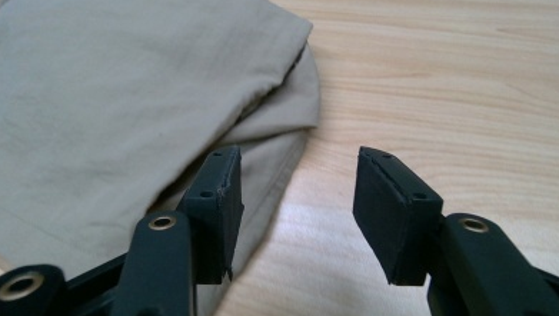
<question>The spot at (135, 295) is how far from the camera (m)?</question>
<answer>It's roughly 0.050 m from the lens.</answer>
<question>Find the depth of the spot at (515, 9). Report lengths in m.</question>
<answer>0.240 m or so.</answer>
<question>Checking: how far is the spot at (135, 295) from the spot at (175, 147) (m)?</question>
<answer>I'd say 0.111 m.</answer>
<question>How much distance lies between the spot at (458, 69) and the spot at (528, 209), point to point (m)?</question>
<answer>~0.104 m</answer>
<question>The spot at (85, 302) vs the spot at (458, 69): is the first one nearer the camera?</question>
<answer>yes</answer>
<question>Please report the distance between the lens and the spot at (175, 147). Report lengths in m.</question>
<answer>Roughly 0.153 m from the viewpoint.</answer>
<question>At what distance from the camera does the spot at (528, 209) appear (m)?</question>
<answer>Depth: 0.142 m.</answer>
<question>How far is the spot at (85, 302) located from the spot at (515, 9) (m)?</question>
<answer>Around 0.317 m, point to point.</answer>
